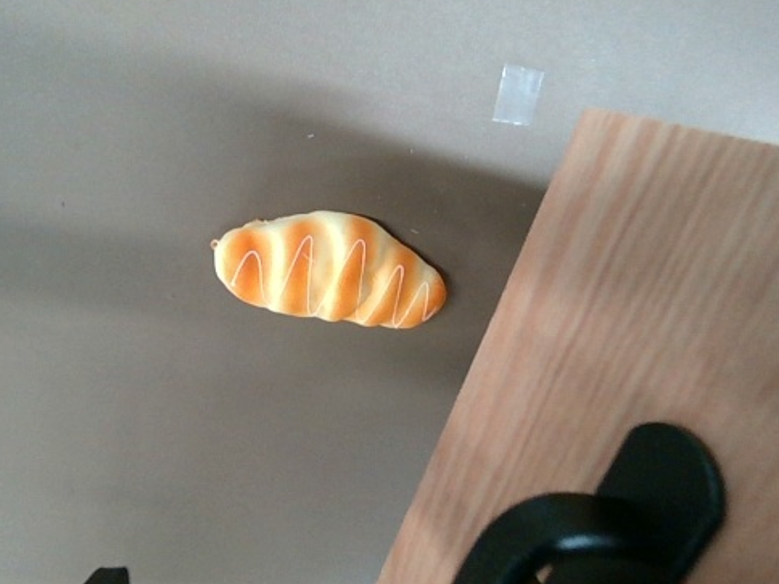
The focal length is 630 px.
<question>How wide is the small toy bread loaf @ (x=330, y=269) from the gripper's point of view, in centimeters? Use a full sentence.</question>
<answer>From the image, the width of the small toy bread loaf @ (x=330, y=269) is estimated at 6 cm.</answer>
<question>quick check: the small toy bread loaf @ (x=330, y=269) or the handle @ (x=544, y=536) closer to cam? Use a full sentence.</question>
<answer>Of the handle @ (x=544, y=536) and the small toy bread loaf @ (x=330, y=269), the one nearer the lens is the handle.</answer>
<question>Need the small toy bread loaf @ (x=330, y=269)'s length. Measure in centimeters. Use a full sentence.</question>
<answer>Based on the photo, the length of the small toy bread loaf @ (x=330, y=269) is estimated at 13 cm.</answer>
